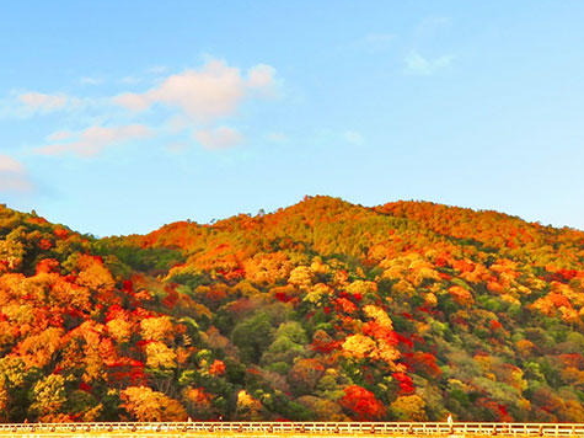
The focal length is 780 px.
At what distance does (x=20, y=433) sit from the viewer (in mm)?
59017

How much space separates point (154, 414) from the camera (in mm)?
76135

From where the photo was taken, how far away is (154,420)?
75.9 metres

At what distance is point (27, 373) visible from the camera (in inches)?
3009

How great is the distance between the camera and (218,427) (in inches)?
2171
